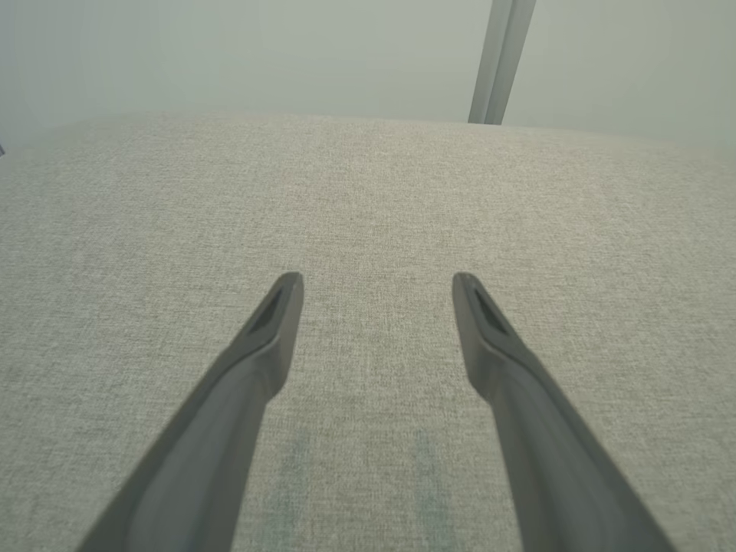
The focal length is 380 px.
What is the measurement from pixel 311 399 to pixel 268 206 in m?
0.140

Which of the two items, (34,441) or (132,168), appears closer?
(34,441)

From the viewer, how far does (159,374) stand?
0.164m

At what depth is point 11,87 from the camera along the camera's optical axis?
0.652 m

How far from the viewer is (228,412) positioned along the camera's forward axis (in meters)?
0.071

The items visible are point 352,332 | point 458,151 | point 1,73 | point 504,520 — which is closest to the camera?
point 504,520

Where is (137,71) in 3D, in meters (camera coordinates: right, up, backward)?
(-0.406, 0.362, -0.634)

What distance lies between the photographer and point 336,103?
2.199 ft

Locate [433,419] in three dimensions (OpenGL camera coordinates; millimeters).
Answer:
(27, -59, -157)

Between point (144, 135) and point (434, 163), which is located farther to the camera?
point (144, 135)

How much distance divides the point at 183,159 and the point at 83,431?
21.9cm

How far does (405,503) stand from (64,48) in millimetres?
859

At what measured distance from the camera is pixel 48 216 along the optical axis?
0.241 m

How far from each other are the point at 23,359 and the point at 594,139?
0.478m

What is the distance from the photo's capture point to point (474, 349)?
84mm

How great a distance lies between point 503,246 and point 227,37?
613 mm

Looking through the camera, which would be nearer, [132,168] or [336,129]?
[132,168]

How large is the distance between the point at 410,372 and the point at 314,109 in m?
0.625

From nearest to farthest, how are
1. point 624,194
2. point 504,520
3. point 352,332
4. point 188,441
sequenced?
1. point 188,441
2. point 504,520
3. point 352,332
4. point 624,194

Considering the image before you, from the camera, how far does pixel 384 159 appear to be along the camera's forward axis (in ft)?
1.005

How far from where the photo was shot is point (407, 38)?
59.6 cm

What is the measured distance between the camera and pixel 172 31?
0.589 m

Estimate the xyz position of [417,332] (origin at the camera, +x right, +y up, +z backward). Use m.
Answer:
(0.024, -0.027, -0.184)
